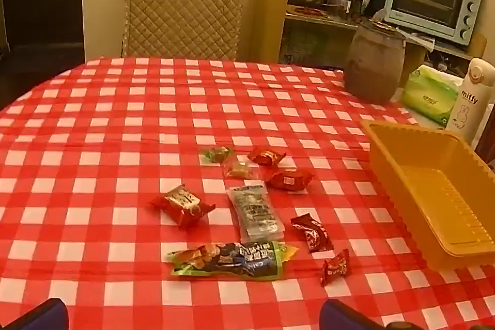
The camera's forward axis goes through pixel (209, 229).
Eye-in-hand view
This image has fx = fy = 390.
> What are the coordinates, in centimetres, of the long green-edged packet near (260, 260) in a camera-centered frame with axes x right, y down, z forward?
(6.7, 5.3, 38.0)
